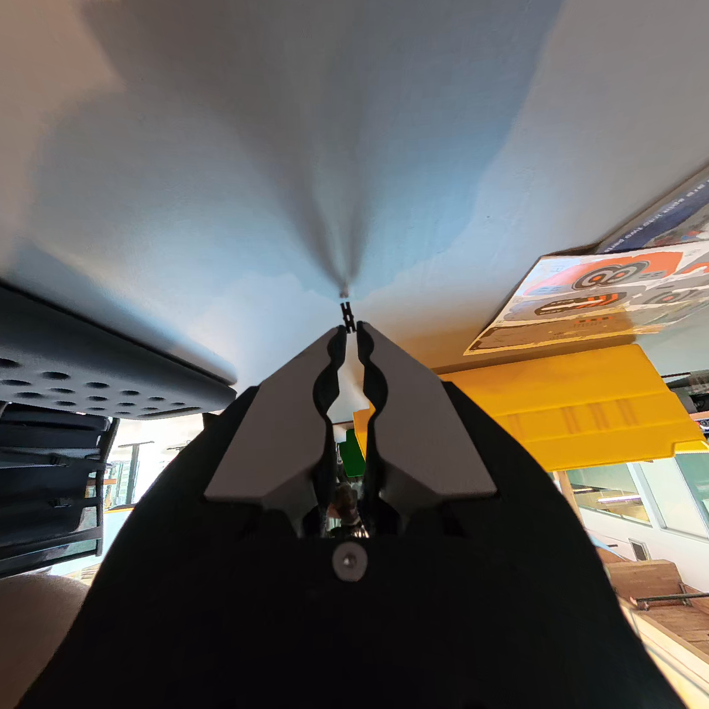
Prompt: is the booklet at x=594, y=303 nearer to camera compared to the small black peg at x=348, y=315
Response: No

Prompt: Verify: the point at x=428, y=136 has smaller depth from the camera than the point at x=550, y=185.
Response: Yes

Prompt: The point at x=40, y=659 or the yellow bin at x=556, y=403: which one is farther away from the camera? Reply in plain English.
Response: Of the point at x=40, y=659 and the yellow bin at x=556, y=403, the more distant from the viewpoint is the yellow bin at x=556, y=403.

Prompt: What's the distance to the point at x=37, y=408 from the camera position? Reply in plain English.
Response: The scene depth at the point at x=37, y=408 is 1.281 metres.

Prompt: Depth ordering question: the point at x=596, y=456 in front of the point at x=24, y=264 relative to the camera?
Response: No

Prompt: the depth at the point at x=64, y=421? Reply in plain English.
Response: The point at x=64, y=421 sits 1.356 metres from the camera.

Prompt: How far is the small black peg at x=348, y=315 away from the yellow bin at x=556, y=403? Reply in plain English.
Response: Going straight from the small black peg at x=348, y=315 to the yellow bin at x=556, y=403 covers 0.233 metres.

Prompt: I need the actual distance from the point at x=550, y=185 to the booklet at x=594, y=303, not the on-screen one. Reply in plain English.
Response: distance from the point at x=550, y=185 to the booklet at x=594, y=303 is roughly 0.123 metres

